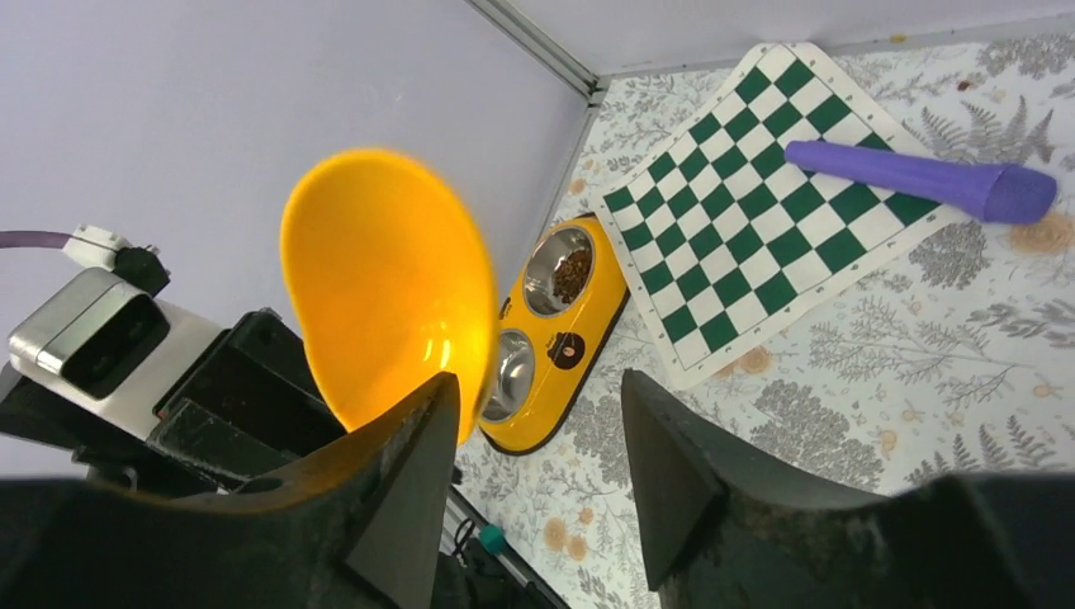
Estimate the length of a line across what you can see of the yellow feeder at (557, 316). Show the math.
Actual size ≈ 34.0 cm
Edges: (492, 442), (602, 230)
Size in the image = √((602 - 492)² + (442 - 230)²) = 239 px
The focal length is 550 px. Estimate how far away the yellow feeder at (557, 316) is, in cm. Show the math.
Depth = focal length · actual size / size in the image = 550 · 34.0 / 239 = 78.2 cm
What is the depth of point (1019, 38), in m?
0.488
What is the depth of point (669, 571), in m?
0.091
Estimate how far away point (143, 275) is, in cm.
23.0
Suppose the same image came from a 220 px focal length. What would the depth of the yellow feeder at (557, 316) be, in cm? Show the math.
Depth = focal length · actual size / size in the image = 220 · 34.0 / 239 = 31.3 cm
